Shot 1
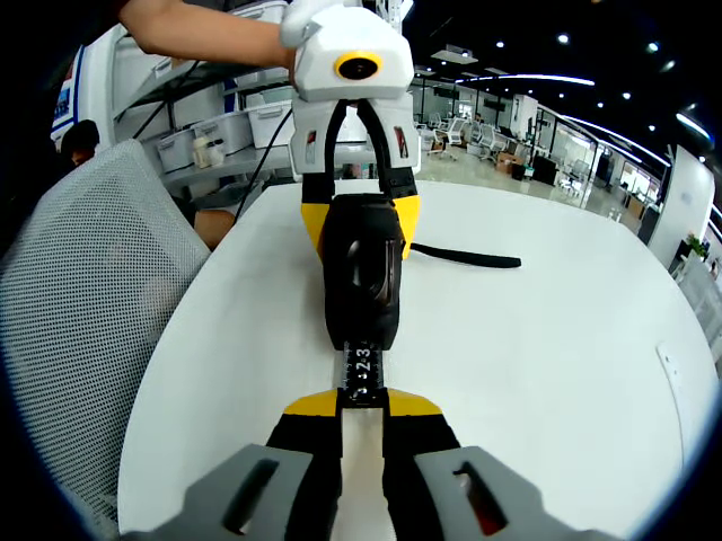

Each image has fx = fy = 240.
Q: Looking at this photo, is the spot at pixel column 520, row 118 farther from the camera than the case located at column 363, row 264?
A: Yes.
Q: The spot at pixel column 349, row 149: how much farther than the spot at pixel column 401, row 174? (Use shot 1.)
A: 28.5 inches.
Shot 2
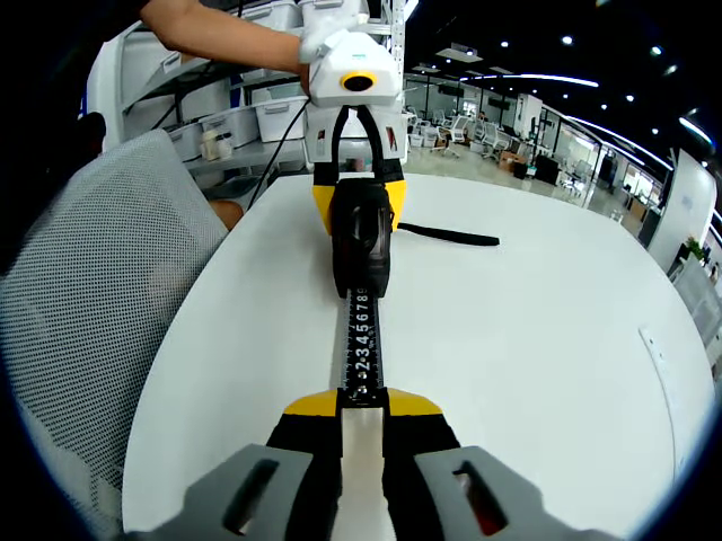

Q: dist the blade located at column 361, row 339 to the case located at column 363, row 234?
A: 3.0 inches.
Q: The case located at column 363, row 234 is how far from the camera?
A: 6.9 inches.
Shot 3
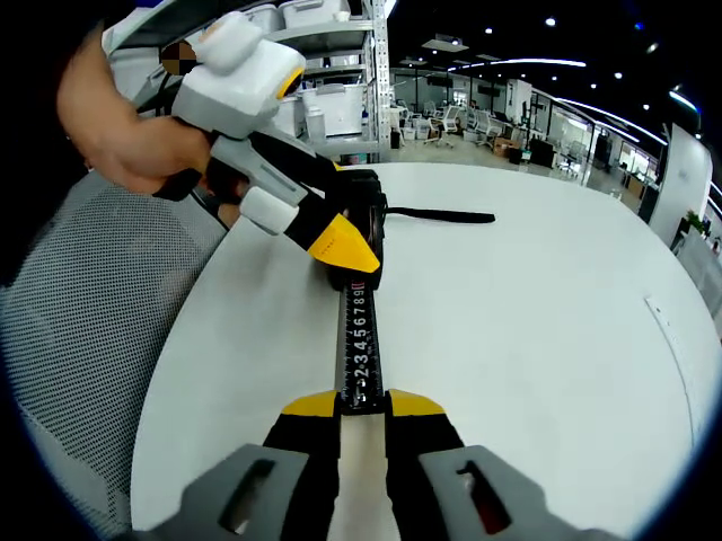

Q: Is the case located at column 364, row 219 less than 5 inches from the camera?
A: No.
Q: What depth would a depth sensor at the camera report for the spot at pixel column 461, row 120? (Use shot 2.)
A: 145.4 inches.
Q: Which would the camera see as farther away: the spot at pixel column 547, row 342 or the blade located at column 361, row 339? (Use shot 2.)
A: The spot at pixel column 547, row 342.
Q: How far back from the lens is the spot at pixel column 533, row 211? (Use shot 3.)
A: 12.4 inches.
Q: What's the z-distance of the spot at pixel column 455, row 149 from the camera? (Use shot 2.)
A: 157.3 inches.
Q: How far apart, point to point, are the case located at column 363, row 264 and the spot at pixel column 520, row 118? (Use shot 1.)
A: 238.2 inches.
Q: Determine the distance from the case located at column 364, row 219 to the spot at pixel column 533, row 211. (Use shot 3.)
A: 12.4 inches.
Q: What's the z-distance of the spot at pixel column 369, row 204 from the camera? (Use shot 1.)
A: 5.2 inches.
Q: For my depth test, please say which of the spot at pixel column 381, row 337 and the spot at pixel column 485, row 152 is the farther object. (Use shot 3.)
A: The spot at pixel column 485, row 152.
